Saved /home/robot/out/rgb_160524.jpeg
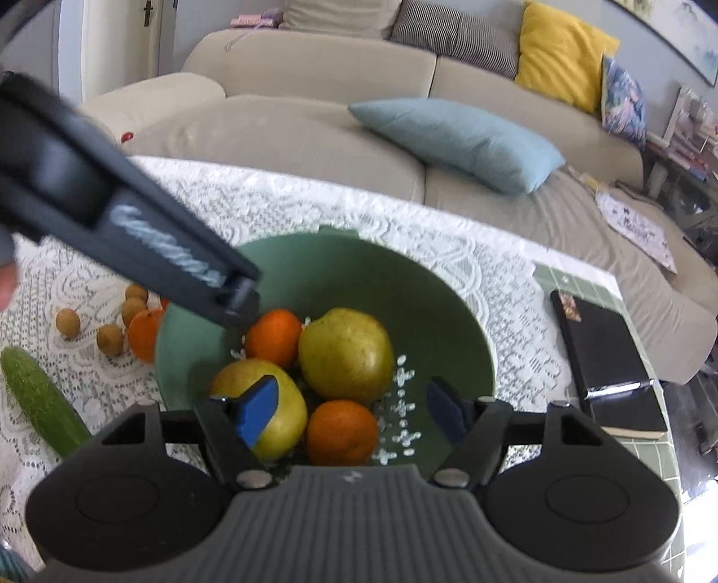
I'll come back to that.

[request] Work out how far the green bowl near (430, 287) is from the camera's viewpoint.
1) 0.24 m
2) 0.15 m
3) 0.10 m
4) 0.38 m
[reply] 1
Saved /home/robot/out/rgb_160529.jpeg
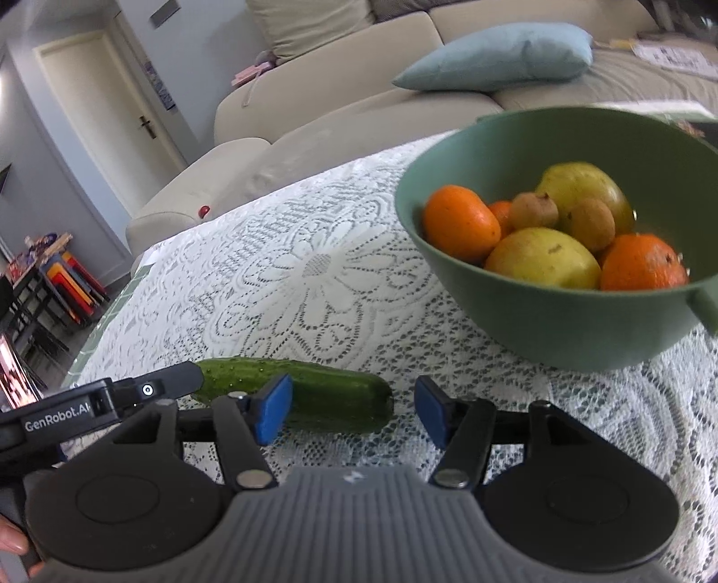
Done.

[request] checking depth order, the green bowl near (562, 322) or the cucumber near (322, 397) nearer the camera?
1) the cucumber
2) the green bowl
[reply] 2
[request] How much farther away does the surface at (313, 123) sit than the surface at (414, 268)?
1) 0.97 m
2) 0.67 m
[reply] 2
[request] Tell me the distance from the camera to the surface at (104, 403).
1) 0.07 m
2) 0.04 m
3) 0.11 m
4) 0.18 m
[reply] 3
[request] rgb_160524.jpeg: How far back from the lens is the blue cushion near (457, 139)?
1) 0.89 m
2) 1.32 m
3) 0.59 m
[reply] 3
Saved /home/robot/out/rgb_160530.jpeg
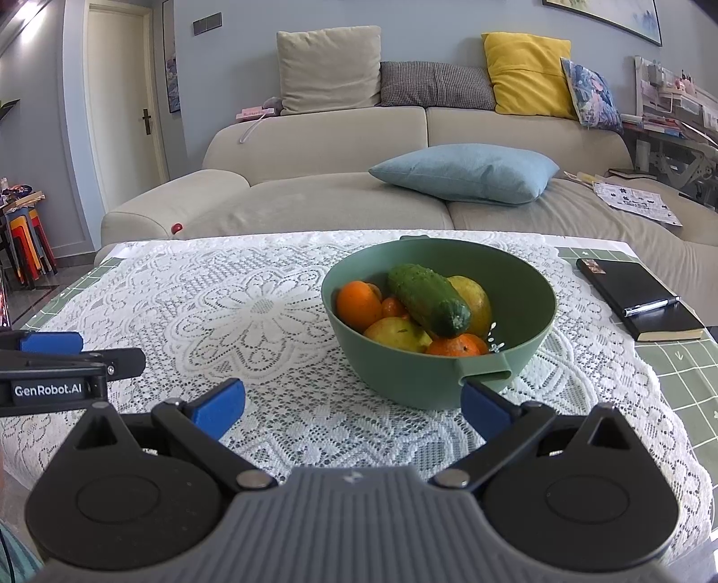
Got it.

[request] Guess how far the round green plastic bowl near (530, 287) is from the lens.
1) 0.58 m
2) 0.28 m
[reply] 2
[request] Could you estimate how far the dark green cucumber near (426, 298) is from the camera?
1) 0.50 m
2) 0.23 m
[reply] 2
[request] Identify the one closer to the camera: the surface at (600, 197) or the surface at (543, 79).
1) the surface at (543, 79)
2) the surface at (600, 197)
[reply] 2
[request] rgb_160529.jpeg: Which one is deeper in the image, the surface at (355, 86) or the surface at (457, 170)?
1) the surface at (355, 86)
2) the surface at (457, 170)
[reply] 1
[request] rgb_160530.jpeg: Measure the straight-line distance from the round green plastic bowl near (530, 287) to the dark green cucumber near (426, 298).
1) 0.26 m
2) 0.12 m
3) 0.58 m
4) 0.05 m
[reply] 2
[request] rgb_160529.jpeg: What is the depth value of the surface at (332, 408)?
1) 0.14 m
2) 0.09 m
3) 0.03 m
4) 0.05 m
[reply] 1
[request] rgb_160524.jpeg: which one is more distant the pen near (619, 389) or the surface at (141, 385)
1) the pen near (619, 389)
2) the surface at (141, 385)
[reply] 1
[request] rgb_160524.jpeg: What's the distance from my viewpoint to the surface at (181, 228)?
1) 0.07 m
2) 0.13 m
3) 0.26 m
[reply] 1
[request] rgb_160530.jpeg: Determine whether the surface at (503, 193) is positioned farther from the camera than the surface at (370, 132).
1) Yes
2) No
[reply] 2
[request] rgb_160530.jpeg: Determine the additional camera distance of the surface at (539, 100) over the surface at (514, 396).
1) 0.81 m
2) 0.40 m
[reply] 1
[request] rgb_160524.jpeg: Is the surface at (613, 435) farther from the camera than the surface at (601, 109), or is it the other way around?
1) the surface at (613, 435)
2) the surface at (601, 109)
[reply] 2
